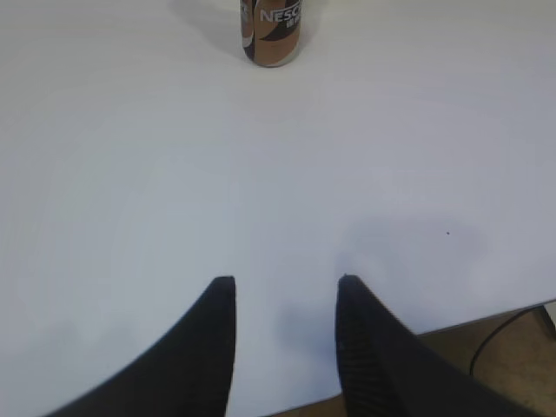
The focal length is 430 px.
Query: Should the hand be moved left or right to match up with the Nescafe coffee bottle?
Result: left
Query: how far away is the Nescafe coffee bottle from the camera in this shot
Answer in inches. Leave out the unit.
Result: 15.8
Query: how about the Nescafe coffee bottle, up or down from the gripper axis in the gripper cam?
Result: up
